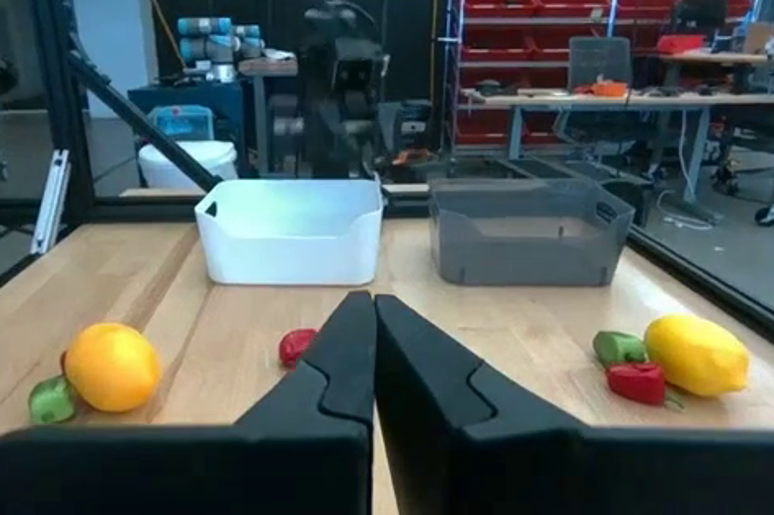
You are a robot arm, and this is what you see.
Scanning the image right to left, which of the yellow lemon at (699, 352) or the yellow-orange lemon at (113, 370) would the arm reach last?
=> the yellow-orange lemon
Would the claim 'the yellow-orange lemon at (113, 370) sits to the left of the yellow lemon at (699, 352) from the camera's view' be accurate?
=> yes
